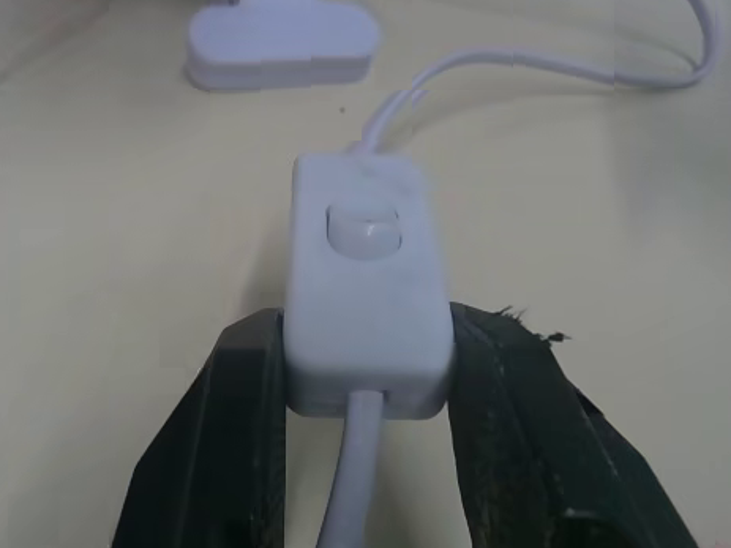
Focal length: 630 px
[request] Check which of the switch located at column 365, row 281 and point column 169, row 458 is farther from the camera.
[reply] switch located at column 365, row 281
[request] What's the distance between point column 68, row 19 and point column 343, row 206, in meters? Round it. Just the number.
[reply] 0.20
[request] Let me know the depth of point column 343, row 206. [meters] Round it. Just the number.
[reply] 0.10
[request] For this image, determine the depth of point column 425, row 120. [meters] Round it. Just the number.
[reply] 0.22
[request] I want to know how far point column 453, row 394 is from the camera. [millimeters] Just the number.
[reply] 90
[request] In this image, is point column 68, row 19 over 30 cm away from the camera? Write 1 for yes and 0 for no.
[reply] 0
